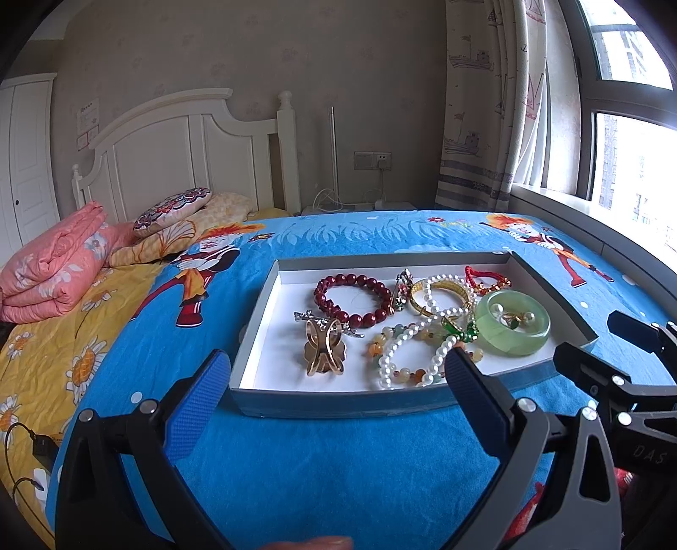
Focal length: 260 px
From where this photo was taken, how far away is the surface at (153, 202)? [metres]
1.11 metres
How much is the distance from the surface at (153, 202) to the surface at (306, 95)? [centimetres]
96 centimetres
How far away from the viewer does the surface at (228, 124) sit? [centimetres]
97 centimetres
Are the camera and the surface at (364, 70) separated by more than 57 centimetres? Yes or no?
yes
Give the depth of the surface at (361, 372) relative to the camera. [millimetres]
180 millimetres
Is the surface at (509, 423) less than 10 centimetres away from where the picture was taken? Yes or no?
yes
